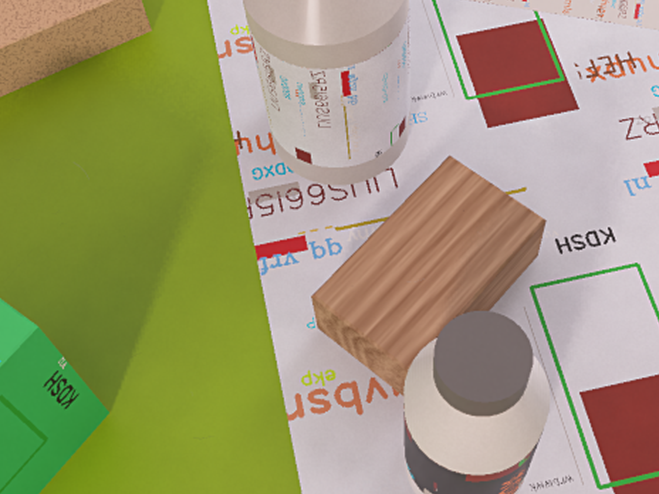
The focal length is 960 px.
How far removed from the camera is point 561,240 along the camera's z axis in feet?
1.407

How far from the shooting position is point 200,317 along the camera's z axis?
425 millimetres

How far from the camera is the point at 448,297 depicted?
15.05 inches

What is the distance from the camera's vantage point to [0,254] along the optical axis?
17.64 inches

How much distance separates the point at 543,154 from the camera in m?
0.452

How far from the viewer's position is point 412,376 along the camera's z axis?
1.040ft

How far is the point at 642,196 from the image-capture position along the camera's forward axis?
437 mm

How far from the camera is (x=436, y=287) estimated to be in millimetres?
385

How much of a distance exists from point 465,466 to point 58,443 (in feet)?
0.552

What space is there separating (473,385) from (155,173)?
0.232 m

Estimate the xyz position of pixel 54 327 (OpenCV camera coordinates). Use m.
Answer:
(-0.121, 0.035, 0.428)

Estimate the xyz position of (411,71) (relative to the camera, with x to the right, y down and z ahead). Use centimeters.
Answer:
(4.1, -8.7, 48.2)

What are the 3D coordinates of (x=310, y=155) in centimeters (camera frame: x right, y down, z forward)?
(-0.9, -4.1, 43.5)

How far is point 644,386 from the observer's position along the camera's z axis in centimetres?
39.2
